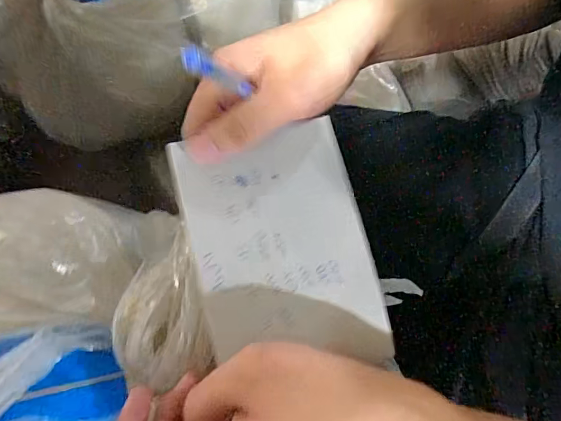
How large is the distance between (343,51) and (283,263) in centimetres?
12.4

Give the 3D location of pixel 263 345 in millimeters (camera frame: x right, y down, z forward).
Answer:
(-9, 68, 215)

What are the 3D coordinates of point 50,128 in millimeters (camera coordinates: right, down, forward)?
(-265, -94, 492)

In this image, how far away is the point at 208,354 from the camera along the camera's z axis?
9.12 inches

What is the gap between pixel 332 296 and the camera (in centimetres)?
24.4

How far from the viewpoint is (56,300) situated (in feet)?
0.86

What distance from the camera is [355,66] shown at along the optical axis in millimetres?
245

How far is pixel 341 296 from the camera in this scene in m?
0.24

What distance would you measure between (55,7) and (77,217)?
22.5 cm

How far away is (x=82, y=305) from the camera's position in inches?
10.42

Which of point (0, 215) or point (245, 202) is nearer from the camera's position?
point (245, 202)

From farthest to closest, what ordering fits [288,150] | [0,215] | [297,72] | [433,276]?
1. [433,276]
2. [0,215]
3. [288,150]
4. [297,72]

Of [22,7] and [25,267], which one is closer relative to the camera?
[25,267]

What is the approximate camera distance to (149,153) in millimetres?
525

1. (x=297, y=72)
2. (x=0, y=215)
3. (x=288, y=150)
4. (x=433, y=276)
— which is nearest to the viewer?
(x=297, y=72)

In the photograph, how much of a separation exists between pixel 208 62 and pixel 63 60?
0.31 meters

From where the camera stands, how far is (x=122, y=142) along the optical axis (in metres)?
0.51

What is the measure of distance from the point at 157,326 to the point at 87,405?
0.06m

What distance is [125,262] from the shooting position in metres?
0.30

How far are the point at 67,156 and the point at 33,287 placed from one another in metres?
0.30

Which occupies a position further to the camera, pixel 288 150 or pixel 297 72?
pixel 288 150

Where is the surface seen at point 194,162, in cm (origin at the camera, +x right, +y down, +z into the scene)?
(-4.9, -2.7, 24.1)

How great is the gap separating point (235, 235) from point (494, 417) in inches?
7.30
